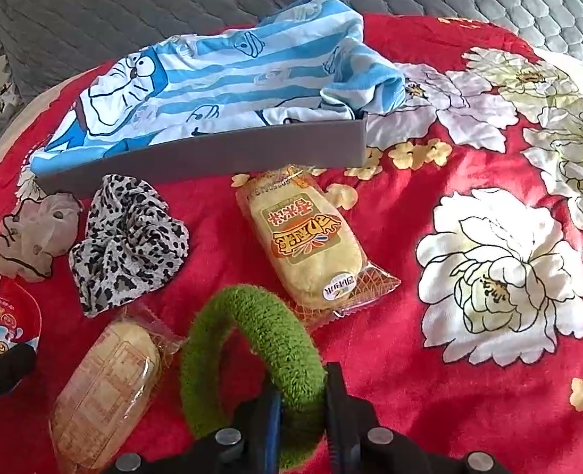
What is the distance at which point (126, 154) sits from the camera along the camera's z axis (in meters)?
0.218

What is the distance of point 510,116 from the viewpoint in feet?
0.732

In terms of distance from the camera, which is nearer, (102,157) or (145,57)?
(102,157)

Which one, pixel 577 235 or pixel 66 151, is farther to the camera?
pixel 66 151

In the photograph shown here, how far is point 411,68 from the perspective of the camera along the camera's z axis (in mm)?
285

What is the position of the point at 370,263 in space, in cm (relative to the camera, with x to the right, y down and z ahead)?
(3.5, 1.2, 14.3)

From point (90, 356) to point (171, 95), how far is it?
0.295m

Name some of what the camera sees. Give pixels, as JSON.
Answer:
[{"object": "green fuzzy hair ring", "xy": [256, 337]}]

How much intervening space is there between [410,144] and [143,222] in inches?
7.05

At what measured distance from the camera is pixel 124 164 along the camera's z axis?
0.739ft

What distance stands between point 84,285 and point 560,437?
0.805 ft

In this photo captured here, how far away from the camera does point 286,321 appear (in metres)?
0.106

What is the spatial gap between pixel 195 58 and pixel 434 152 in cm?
31.7

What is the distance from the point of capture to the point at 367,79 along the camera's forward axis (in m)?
0.169

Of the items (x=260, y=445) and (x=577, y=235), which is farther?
(x=577, y=235)

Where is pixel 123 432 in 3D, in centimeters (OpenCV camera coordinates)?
(-7.8, 8.4, 11.3)

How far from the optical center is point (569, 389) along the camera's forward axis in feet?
0.310

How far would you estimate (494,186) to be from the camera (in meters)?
0.170
